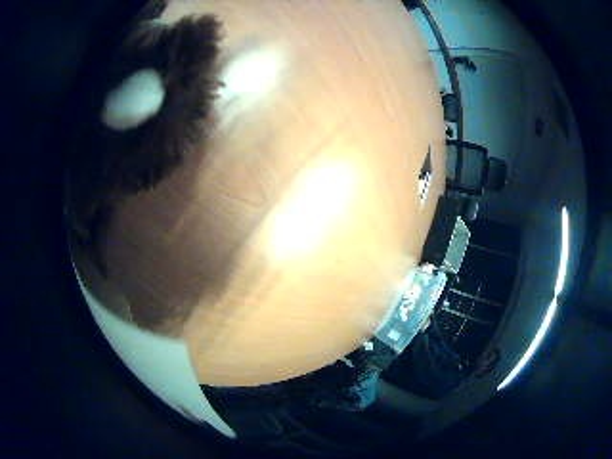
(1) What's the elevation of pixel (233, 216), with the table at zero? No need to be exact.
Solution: 0 millimetres
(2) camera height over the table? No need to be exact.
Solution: 98 millimetres
